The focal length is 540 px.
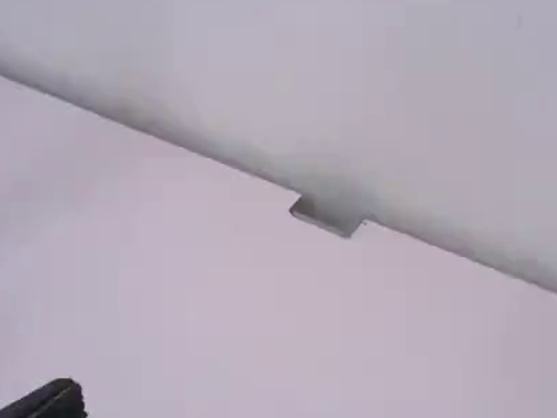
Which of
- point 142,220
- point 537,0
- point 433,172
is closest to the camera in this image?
point 537,0

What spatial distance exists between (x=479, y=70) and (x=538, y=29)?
5.1 cm

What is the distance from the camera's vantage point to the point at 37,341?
1.310ft

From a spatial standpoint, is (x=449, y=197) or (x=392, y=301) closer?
(x=392, y=301)

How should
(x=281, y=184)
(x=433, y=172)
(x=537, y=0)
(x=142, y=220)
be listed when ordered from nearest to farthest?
(x=537, y=0) → (x=433, y=172) → (x=142, y=220) → (x=281, y=184)

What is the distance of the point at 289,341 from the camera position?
39.4 centimetres

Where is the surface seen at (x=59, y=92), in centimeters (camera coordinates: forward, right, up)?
(69.1, -26.5, 14.2)

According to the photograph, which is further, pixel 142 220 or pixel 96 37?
pixel 96 37

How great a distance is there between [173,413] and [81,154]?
313 millimetres

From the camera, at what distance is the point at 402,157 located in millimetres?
461

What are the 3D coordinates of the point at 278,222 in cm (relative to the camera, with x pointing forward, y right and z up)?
(49.2, 0.1, -1.2)

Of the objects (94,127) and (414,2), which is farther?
(94,127)

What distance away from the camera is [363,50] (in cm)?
42.6

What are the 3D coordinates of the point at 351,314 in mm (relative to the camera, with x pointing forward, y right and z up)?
(411, 56, -81)

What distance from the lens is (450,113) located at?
1.354ft

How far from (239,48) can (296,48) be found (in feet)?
0.20

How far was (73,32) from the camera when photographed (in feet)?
2.01

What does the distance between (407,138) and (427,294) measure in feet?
0.43

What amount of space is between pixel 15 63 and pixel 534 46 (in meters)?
0.62

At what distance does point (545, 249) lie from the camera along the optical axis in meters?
0.43

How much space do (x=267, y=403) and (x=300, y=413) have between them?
23 millimetres

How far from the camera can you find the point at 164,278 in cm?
44.3

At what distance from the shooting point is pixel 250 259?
1.501ft
